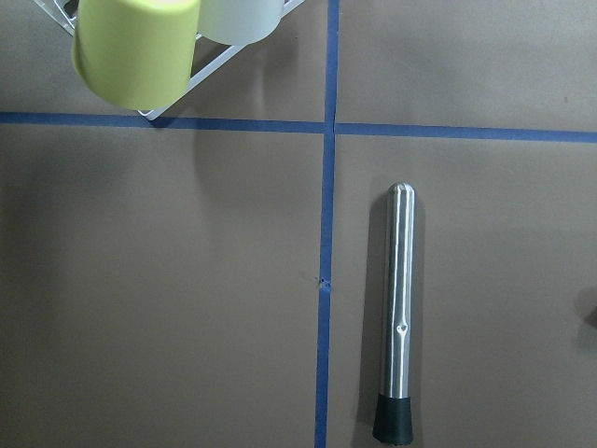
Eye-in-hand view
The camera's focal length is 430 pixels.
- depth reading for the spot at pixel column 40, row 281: 0.365 m.
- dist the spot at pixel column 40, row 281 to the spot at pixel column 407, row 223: 0.310 m.
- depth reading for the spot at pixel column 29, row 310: 0.363 m.
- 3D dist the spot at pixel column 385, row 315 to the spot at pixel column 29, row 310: 0.297 m.
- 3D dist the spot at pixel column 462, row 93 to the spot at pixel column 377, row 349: 0.231 m.
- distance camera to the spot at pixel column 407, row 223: 0.355 m.
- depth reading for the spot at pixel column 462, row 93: 0.375 m.
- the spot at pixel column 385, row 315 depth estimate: 0.355 m.
